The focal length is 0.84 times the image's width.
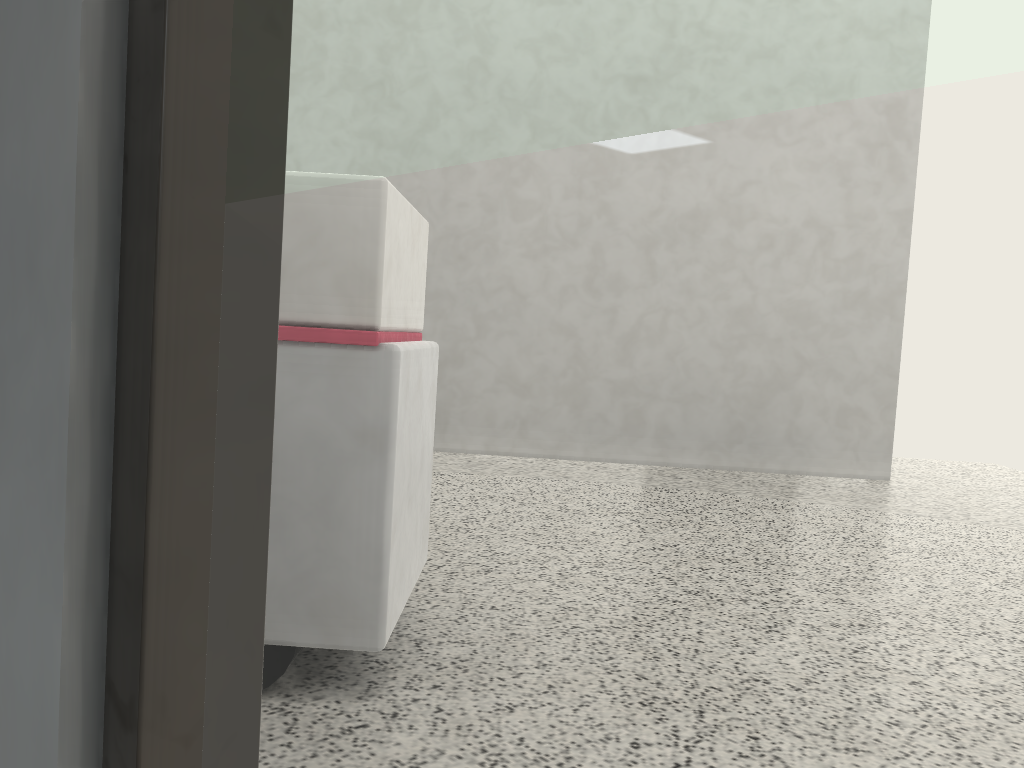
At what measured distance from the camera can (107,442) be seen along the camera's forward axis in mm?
422

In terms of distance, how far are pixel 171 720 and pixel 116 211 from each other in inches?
9.45

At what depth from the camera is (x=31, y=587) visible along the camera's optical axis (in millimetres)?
457

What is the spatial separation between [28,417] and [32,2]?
221mm

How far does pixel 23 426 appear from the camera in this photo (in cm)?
47.2

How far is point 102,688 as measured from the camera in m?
0.430

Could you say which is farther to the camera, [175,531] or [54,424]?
[54,424]

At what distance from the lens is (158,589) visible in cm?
39.4

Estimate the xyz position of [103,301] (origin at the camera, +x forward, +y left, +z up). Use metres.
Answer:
(0.415, 0.195, 0.039)

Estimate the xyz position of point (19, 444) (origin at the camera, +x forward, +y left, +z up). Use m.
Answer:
(0.478, 0.270, -0.033)

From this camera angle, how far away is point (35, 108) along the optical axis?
1.501 ft

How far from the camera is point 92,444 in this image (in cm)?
41.7

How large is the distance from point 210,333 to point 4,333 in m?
0.189

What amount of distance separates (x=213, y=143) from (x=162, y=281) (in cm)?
6.7

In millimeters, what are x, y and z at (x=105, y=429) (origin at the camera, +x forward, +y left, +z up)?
(420, 196, -22)

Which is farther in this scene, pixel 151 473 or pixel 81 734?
pixel 81 734

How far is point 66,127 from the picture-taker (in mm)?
415

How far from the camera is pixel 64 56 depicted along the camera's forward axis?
0.418 metres

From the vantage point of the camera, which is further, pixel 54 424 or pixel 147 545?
pixel 54 424

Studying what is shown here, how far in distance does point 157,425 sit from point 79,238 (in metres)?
0.098

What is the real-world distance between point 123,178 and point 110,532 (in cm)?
17.0
